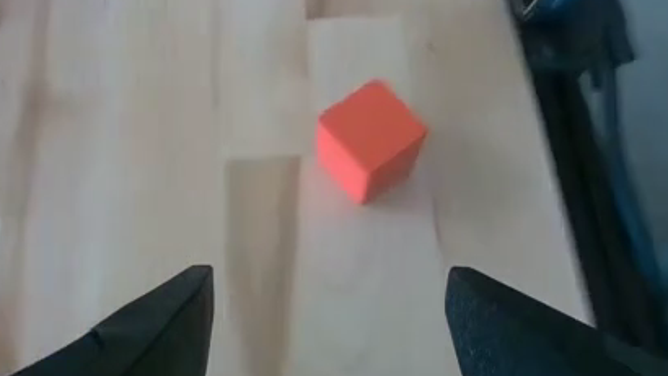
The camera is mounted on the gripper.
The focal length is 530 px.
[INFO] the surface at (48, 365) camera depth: 6.1 centimetres
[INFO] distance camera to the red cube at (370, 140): 18.8 centimetres
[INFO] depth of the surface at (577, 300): 20.3 centimetres
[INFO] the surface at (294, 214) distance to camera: 21.2 centimetres
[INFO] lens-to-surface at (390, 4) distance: 25.2 centimetres
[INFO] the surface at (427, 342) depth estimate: 19.5 centimetres
